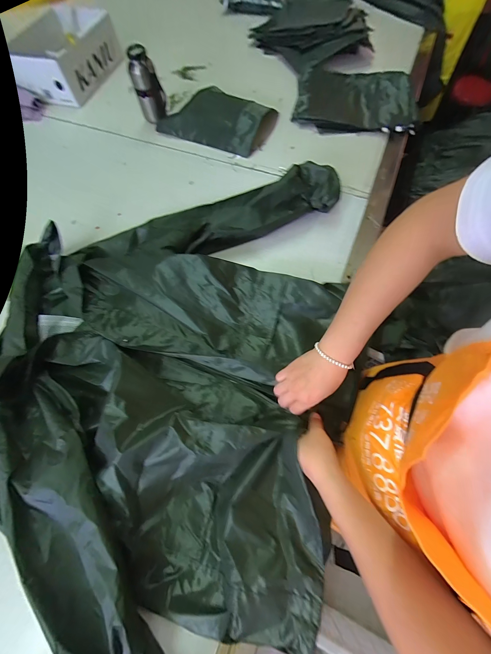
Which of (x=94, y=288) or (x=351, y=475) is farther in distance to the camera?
(x=94, y=288)

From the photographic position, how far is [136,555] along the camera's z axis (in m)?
0.376

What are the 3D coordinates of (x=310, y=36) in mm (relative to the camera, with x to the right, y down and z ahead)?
(245, -1096, 961)

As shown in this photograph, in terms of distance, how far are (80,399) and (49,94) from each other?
3.423 ft

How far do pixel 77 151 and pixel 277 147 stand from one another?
595mm

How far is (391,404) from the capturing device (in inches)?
13.59

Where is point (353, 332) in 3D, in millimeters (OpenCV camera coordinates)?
(144, 7, 341)

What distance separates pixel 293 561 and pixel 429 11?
2.266m

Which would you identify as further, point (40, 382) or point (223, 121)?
point (223, 121)

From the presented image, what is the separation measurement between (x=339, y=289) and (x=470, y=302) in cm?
81.0

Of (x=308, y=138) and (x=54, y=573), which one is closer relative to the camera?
(x=54, y=573)

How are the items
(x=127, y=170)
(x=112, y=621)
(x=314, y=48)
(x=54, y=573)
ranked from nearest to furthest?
(x=112, y=621) → (x=54, y=573) → (x=127, y=170) → (x=314, y=48)

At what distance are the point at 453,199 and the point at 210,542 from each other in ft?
1.785

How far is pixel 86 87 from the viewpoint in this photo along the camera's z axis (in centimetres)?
86.9

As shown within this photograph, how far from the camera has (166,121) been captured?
2.568 ft

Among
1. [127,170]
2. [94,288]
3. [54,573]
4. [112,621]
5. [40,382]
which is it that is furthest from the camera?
[127,170]

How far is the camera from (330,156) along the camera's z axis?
80.4 centimetres

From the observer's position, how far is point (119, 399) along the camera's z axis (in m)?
0.417

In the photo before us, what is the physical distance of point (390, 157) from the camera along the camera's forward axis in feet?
2.393

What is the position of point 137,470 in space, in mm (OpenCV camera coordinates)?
(-164, 218, 387)

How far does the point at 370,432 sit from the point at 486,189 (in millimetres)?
299

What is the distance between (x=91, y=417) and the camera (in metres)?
0.461

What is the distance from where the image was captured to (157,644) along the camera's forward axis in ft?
1.138
